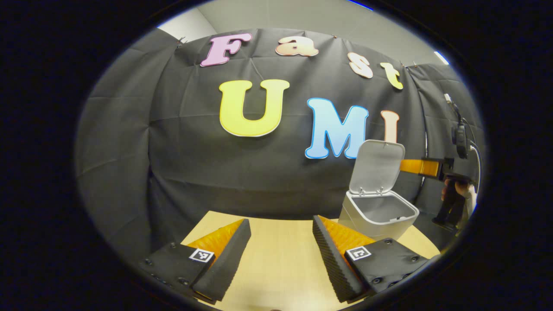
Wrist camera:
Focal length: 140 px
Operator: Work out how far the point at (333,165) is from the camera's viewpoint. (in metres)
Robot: 0.63 metres
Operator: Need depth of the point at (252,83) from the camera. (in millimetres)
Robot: 567 millimetres
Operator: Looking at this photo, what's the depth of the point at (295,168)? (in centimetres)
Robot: 63 centimetres
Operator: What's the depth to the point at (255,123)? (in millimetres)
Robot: 588 millimetres
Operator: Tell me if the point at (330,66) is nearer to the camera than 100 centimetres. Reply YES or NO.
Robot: YES
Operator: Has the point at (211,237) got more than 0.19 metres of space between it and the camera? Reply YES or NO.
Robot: NO
